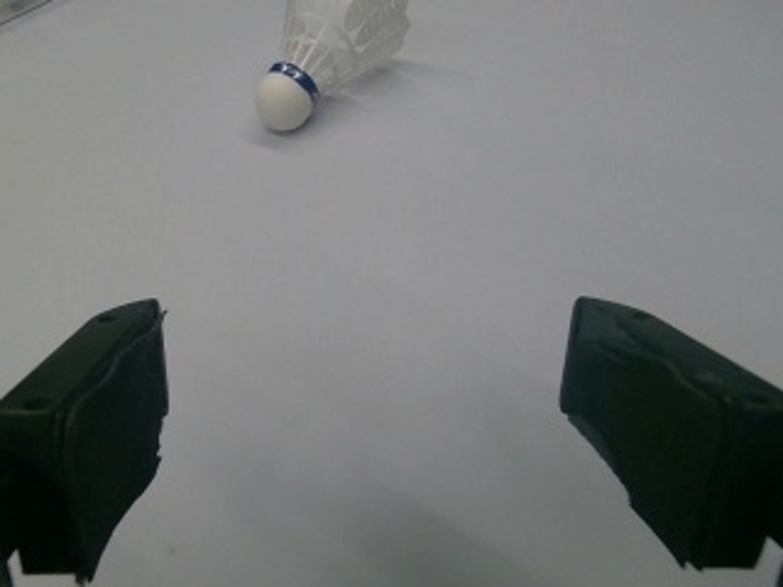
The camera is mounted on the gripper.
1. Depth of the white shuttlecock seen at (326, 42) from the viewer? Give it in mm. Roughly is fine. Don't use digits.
two hundred thirty-three millimetres
